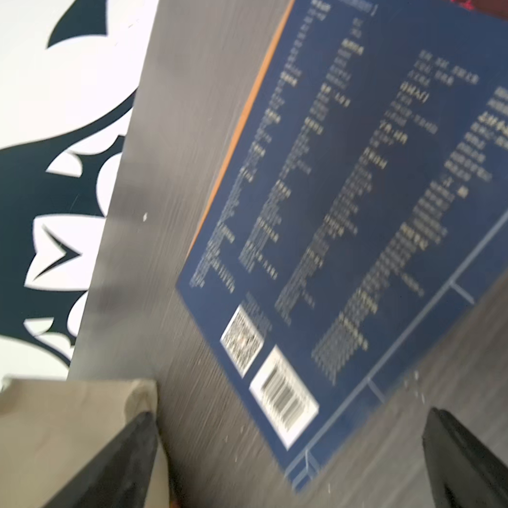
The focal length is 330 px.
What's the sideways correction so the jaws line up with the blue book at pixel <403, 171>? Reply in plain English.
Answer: My estimate is 4.5 centimetres to the right.
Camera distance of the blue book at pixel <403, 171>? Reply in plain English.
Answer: I'd estimate 14.6 centimetres.
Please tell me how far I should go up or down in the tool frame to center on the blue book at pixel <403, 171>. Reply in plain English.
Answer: Target offset 4.8 centimetres up.
